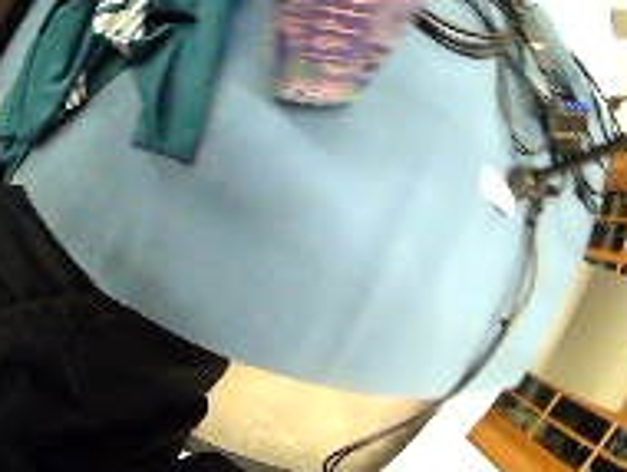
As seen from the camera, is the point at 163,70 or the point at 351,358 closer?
the point at 163,70

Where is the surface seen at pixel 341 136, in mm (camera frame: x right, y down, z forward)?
(18, -70, 168)

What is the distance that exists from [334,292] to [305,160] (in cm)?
9.6

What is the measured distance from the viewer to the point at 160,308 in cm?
16.7

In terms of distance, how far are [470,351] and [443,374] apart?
0.037m

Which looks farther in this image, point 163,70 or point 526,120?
point 526,120

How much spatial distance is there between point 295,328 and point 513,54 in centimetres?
34.6

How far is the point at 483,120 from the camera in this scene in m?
0.181

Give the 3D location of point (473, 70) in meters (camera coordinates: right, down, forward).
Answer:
(0.146, -0.158, 0.174)

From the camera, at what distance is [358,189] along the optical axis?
0.571 feet

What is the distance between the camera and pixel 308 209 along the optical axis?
0.171m

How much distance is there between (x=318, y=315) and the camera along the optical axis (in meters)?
0.180

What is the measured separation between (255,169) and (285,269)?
0.070m

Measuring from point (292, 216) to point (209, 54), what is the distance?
0.123m

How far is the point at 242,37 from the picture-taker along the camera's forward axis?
150 mm

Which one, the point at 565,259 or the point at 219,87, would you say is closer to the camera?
the point at 219,87

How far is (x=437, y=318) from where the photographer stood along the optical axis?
0.198m

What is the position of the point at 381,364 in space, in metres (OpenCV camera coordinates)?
(0.054, 0.111, 0.195)

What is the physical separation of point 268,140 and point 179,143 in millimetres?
59

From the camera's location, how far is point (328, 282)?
17.8 centimetres

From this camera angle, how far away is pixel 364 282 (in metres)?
0.182
